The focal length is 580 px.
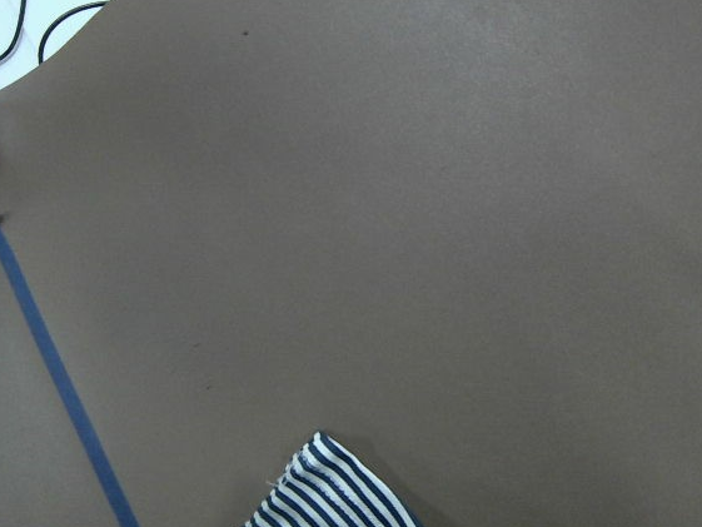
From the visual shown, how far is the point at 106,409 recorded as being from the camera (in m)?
0.302

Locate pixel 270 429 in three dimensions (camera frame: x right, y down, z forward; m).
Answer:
(-0.037, 0.077, 0.271)

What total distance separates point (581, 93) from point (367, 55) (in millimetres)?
99

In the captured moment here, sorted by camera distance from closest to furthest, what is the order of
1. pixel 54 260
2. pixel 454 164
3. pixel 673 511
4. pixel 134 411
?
pixel 673 511, pixel 454 164, pixel 134 411, pixel 54 260

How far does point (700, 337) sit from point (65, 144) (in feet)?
1.077

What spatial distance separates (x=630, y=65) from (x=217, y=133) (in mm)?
195

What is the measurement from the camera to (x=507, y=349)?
0.238 m

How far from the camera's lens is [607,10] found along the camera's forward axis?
0.237 meters

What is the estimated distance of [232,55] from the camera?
0.299 metres

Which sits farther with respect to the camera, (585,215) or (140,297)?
(140,297)

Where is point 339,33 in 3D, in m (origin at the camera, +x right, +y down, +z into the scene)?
(-0.005, -0.112, 0.279)

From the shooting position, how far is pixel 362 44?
0.274 metres

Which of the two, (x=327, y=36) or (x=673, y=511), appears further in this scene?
(x=327, y=36)

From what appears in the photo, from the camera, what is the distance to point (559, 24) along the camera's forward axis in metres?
0.243

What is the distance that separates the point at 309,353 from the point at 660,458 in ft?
0.488

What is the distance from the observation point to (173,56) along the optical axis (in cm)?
31.2

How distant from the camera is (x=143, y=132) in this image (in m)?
0.314

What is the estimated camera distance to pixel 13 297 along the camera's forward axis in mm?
331

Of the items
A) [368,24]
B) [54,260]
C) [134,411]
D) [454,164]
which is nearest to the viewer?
[454,164]

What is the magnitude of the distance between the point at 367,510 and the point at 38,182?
0.830ft

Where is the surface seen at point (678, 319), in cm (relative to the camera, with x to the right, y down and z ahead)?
(12.5, 2.2, 21.7)

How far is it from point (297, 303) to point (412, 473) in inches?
3.58

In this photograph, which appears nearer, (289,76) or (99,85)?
(289,76)
